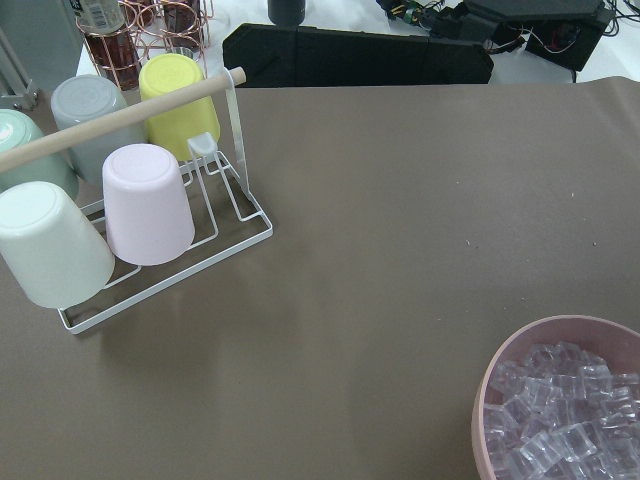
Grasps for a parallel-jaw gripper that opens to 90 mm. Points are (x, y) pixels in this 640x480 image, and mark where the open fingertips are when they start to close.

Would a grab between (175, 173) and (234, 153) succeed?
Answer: Yes

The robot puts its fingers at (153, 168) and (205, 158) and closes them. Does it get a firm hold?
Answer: No

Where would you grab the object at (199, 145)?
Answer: [[181, 172], [233, 163]]

